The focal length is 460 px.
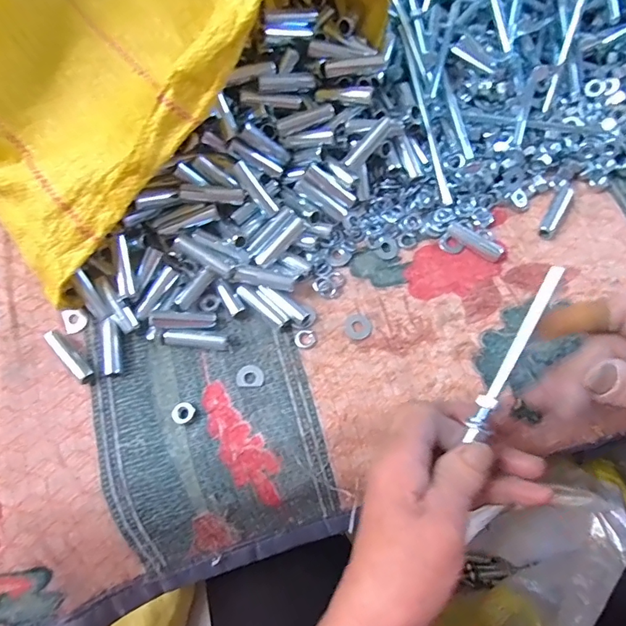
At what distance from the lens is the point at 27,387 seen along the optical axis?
299 millimetres

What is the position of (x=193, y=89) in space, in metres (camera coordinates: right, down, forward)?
(-0.070, -0.130, 0.266)

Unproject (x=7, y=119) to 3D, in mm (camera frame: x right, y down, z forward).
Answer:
(-205, -130, 307)

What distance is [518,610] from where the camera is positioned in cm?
54.1

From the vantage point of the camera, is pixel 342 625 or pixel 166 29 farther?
pixel 166 29

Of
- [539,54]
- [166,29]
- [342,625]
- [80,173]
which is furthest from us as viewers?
[539,54]

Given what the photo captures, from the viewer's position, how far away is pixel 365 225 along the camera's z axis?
34.6 centimetres

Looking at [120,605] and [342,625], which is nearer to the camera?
[342,625]

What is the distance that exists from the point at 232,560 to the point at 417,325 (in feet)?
0.697

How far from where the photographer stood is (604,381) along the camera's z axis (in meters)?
0.228

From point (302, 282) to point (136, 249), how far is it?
0.388 feet

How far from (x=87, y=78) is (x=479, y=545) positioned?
0.726m

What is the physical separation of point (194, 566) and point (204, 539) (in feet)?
0.079

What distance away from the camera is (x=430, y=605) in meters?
0.213

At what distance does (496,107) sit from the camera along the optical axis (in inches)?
14.11

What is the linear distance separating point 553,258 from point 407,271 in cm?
10.7

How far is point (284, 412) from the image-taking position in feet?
0.984

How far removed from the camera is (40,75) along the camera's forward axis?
0.312 metres

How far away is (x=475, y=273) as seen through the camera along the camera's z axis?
34.0 cm

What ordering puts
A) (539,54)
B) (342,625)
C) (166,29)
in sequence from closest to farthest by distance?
(342,625) < (166,29) < (539,54)

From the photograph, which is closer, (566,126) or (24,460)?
(24,460)

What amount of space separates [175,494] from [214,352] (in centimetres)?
9.4

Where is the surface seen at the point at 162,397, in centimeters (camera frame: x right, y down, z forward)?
(-10.0, 5.7, 30.5)
